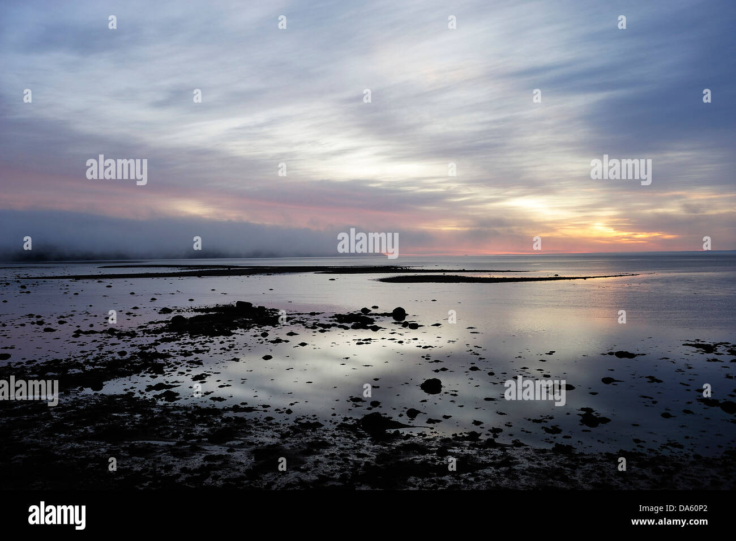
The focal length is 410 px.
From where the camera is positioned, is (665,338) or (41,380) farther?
(665,338)

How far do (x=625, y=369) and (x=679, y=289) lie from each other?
5394 cm

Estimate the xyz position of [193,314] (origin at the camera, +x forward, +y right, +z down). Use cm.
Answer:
(3591, -1513, 379)

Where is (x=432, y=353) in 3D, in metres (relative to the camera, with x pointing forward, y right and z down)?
(21.84, 3.43, 4.37)

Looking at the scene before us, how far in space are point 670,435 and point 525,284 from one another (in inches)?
2604

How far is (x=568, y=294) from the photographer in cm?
5619

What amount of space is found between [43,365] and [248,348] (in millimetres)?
9124

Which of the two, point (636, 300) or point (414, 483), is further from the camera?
point (636, 300)

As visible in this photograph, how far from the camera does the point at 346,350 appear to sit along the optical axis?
22.6 meters

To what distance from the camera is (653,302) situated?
44.9 m

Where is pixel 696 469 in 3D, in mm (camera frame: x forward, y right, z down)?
(9352, 7441, 4512)

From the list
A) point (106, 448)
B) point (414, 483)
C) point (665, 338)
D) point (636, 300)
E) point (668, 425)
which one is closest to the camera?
point (414, 483)

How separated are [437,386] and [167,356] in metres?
13.5

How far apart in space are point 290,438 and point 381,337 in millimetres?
15325

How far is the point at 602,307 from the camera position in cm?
4200

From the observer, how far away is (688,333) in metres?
27.3

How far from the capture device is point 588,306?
142ft

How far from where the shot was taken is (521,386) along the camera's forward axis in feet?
52.9

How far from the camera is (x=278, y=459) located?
9.48 m

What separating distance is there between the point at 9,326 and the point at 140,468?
2864 centimetres

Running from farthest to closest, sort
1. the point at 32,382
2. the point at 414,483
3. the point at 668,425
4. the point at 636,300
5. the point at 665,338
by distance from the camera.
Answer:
the point at 636,300 → the point at 665,338 → the point at 32,382 → the point at 668,425 → the point at 414,483

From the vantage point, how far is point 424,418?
41.7ft

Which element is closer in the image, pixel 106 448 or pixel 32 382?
pixel 106 448
